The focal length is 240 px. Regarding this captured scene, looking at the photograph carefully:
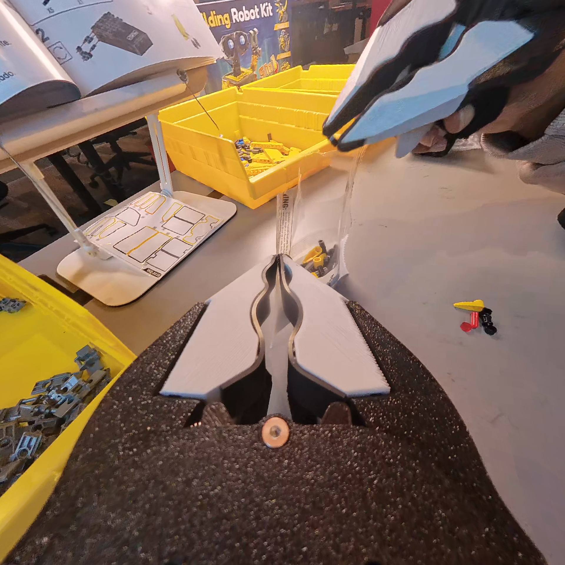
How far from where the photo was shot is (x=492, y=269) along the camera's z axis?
24.3cm

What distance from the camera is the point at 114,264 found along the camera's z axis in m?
0.311

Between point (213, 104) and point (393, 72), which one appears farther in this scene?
point (213, 104)

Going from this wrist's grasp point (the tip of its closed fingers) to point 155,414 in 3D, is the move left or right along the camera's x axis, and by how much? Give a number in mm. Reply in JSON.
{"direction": "left", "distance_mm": 32}

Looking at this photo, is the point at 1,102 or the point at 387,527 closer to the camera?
the point at 387,527

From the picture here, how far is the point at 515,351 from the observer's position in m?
0.189

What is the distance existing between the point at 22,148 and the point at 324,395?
0.263 meters

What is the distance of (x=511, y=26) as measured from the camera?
11.9 centimetres

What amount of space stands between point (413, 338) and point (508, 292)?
10.9 cm

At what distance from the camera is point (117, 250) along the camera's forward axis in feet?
1.005

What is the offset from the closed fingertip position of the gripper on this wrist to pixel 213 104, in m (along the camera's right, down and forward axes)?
(-0.146, -0.360, 0.346)

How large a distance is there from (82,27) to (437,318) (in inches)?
15.16

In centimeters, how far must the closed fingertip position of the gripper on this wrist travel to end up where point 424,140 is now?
15.1

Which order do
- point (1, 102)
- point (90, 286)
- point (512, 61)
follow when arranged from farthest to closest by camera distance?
point (90, 286) > point (1, 102) > point (512, 61)

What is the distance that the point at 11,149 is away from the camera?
168 mm

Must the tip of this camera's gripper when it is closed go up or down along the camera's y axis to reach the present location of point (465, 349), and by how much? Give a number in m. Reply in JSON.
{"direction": "down", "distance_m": 0.070}

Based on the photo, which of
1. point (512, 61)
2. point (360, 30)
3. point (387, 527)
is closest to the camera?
point (387, 527)

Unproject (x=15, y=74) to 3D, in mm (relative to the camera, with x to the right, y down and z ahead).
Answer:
(-168, -131, 149)

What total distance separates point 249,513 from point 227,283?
243 millimetres

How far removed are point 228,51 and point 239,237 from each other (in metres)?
0.429

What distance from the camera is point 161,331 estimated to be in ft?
0.785

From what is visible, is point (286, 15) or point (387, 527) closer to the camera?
point (387, 527)

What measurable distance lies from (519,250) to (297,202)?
0.274m

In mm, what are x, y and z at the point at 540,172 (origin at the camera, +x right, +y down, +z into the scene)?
(233, -100, 214)

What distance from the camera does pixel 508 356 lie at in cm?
18.7

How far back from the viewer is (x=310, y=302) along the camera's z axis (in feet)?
0.317

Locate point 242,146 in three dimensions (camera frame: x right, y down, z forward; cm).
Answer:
(-9.1, -30.7, 53.4)
